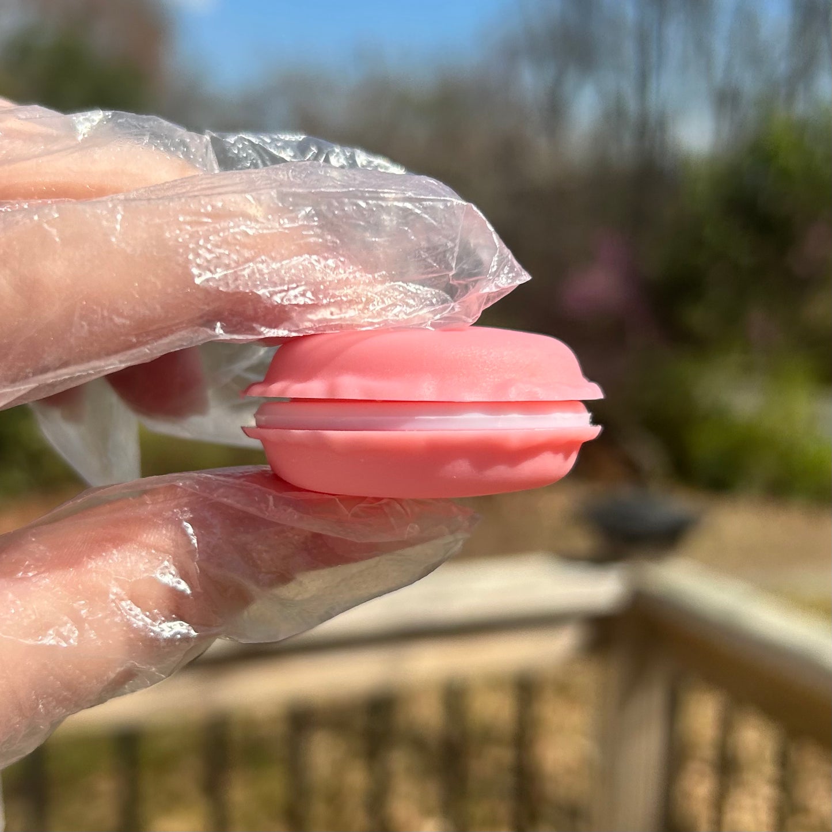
The length of the pink macaron jewelry holder is what? Reply in plain English.
=> close to 0.042 m
Before I go further, how long is the white filling layer? Reply in plain English.
=> I make the white filling layer about 0.039 m.
In the real world, how long is the macaron top shell at [428, 368]? Reply in plain English.
=> Best guess, 0.041 m.
